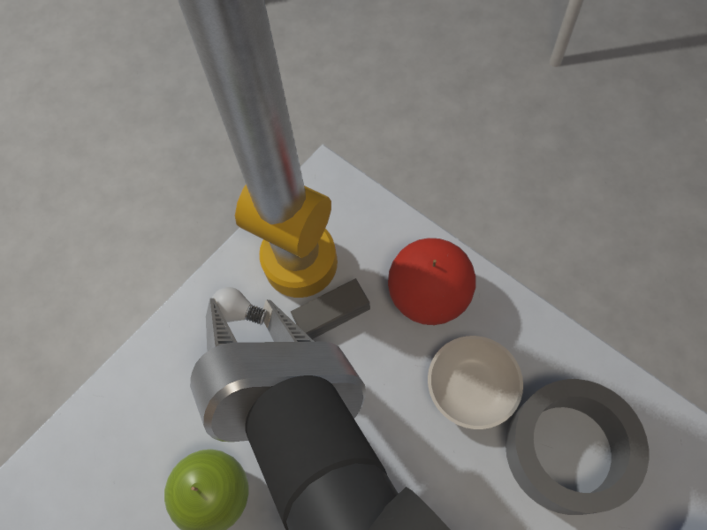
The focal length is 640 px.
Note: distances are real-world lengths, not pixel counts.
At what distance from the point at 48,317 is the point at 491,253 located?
0.956m

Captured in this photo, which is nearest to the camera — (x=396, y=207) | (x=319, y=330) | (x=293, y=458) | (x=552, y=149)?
(x=293, y=458)

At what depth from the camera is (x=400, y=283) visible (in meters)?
0.563

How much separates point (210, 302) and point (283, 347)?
0.292ft

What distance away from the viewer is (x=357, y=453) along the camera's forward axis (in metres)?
0.354

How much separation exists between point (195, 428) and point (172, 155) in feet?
3.435

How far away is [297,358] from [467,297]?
0.647 feet

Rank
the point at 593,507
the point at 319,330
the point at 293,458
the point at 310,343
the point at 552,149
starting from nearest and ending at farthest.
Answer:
the point at 293,458
the point at 310,343
the point at 593,507
the point at 319,330
the point at 552,149

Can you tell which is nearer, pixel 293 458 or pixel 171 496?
pixel 293 458

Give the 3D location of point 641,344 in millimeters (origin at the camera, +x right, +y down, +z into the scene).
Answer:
(571, 157, 1265)

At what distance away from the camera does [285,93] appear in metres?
1.559

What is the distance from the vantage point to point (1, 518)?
0.563 m

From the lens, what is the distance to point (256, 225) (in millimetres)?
524

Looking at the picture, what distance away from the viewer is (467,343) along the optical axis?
584 mm

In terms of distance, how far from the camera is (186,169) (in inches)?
58.58

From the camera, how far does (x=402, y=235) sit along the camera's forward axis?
2.134ft

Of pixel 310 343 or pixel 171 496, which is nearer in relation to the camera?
pixel 310 343

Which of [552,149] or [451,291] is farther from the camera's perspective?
[552,149]

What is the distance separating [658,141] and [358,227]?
1074 millimetres

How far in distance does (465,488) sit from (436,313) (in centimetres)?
15.4

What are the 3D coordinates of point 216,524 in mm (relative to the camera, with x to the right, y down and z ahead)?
(-109, 205, 505)

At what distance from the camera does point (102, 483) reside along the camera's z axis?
0.570m

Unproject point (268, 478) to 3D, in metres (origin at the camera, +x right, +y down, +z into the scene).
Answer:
(-0.049, 0.123, 0.368)
